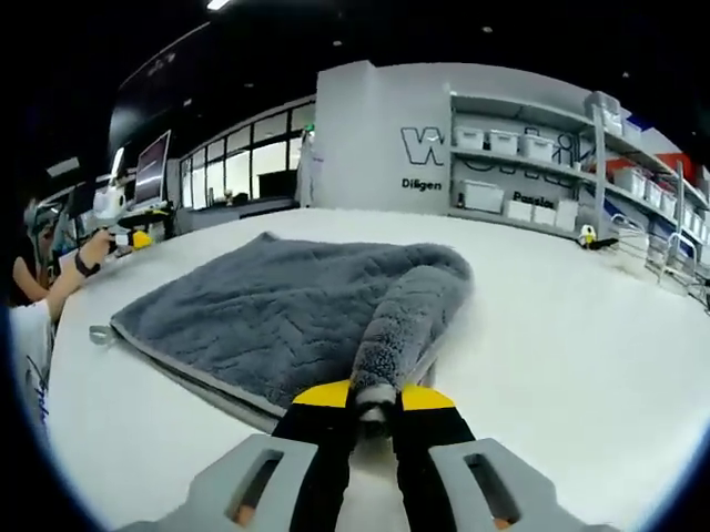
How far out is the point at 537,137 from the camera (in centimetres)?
138.7

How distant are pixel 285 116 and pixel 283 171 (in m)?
1.08

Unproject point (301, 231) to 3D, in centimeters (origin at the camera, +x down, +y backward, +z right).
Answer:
(-12.4, -59.4, -17.9)

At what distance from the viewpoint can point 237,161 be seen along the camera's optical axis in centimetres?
391.1

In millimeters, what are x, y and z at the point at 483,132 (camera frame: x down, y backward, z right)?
(-1339, -1665, 1048)

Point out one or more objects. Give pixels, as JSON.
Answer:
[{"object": "towel", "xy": [288, 316]}, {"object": "monitor", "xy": [152, 166]}]

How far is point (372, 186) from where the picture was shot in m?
2.70

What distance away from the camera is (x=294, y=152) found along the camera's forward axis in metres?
3.49

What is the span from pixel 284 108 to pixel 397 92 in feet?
7.51

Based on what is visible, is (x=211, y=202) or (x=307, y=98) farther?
(x=307, y=98)

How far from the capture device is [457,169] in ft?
7.47

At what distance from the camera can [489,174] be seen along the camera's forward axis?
2146 millimetres

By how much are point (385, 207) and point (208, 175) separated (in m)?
4.67

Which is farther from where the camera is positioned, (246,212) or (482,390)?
(246,212)

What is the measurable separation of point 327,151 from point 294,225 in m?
2.43

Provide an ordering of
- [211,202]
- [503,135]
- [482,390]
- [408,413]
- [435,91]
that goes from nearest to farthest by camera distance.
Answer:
[408,413] < [482,390] < [503,135] < [435,91] < [211,202]

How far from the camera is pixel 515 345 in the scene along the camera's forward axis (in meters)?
0.16

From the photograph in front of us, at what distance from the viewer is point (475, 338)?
0.579ft
